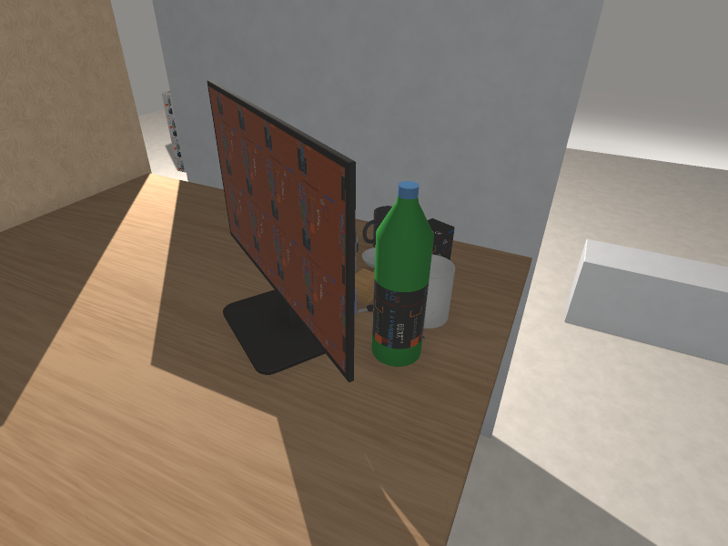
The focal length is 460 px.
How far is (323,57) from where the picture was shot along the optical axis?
1.273 meters

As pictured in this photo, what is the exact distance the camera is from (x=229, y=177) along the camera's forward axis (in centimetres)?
88.2

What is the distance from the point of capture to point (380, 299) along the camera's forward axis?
72.7 centimetres

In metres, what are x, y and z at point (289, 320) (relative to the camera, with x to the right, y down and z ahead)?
(-0.135, 0.087, 0.835)

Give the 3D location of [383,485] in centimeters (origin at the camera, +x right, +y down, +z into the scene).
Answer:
(2.6, 27.7, 59.8)

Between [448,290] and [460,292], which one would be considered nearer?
[448,290]

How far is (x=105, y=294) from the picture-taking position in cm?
94.5

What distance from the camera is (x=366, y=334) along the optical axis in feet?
2.801

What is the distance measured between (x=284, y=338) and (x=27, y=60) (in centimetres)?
98.3

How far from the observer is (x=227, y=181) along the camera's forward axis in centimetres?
90.1

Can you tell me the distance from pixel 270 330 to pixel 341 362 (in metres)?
0.244

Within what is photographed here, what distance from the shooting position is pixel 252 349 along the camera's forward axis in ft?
2.617

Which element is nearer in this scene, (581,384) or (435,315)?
(435,315)

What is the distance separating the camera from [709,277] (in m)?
2.015

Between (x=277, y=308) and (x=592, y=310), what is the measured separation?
1.837 meters

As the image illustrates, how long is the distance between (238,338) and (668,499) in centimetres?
155.4

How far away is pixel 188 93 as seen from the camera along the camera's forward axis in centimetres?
152.9

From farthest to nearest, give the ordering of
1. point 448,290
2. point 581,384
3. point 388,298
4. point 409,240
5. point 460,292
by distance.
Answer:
point 581,384
point 460,292
point 448,290
point 388,298
point 409,240

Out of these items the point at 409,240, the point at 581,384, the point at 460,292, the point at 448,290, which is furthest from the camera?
the point at 581,384

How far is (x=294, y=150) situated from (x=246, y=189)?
258 millimetres

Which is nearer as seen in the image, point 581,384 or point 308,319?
point 308,319

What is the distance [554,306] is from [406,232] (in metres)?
2.020

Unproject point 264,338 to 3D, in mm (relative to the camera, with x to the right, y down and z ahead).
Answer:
(-179, 118, 822)
